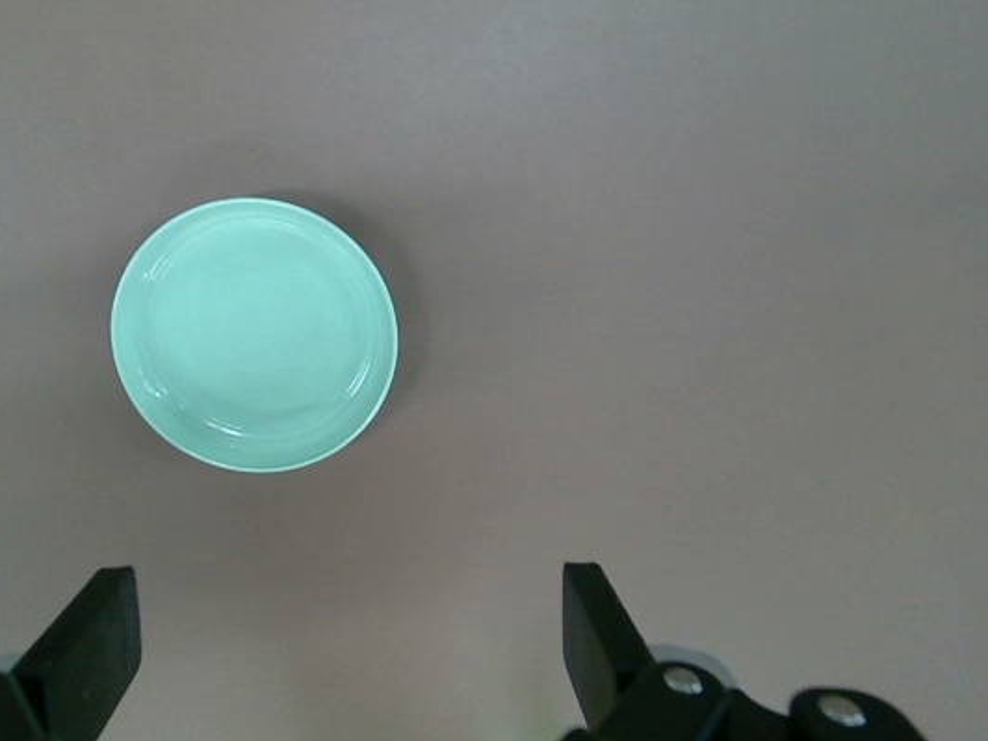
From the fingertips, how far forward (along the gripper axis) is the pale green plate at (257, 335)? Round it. Around 36cm.
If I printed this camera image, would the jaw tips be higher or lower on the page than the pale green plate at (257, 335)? Lower.
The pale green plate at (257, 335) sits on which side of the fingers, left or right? Left.
